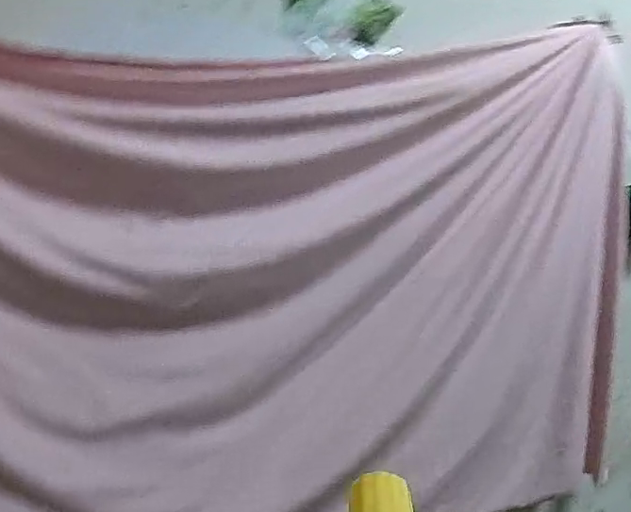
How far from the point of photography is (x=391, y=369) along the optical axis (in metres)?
1.080

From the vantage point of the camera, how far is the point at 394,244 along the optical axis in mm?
1124

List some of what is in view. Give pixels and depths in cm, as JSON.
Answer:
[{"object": "pink sheet", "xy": [187, 277], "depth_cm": 101.4}]

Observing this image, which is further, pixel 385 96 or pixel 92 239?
pixel 385 96

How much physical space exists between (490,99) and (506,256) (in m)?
0.354

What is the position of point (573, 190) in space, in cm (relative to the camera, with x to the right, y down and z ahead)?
(56.5, -16.5, 120.1)

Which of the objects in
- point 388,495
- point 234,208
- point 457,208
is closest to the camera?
point 388,495

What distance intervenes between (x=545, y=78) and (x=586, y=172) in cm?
24.1

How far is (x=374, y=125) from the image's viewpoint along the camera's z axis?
112.4 cm

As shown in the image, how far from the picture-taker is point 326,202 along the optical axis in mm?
1097

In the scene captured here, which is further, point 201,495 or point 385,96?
point 385,96

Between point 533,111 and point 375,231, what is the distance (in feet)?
1.571

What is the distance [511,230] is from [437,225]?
0.165 meters

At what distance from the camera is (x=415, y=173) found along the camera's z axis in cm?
114.1

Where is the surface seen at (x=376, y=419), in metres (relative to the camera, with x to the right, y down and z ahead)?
(0.114, 0.304, 1.049)

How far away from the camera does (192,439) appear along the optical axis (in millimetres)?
987

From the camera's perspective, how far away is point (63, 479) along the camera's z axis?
2.929 ft

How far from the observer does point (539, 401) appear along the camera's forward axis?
113.1 centimetres
